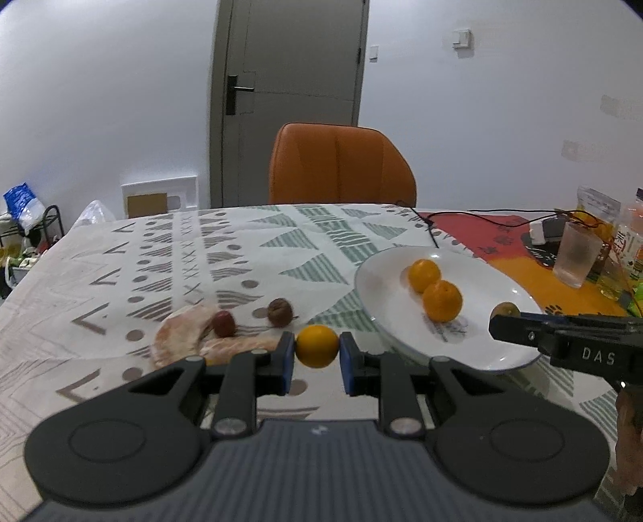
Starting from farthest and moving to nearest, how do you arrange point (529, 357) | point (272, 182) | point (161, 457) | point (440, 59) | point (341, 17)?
point (341, 17)
point (440, 59)
point (272, 182)
point (529, 357)
point (161, 457)

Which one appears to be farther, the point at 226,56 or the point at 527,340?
the point at 226,56

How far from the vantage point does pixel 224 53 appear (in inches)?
49.55

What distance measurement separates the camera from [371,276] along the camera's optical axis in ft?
1.005

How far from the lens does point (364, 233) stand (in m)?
0.477

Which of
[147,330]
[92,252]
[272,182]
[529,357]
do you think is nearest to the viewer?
[529,357]

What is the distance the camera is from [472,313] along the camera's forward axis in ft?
0.986

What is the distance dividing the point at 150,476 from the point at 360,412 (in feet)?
0.584

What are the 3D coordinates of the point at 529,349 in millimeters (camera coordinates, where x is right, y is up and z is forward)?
(195, -76, 219)

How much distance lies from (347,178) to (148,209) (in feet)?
3.979

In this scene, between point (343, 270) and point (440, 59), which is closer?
point (343, 270)

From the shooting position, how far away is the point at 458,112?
0.980m

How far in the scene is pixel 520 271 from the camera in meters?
0.431

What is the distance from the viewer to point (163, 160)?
1438 mm

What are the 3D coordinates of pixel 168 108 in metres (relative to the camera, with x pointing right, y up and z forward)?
(-0.819, 0.869, 1.311)

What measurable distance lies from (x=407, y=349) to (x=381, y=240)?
26.4cm

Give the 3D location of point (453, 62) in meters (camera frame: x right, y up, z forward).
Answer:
(0.551, 0.846, 0.919)

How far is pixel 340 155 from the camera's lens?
33.65 inches

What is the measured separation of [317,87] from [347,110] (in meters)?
0.241

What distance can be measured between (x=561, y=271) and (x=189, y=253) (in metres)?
0.621

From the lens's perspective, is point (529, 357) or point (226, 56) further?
point (226, 56)

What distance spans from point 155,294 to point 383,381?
27.3 cm

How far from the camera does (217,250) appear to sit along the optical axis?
1.248 feet
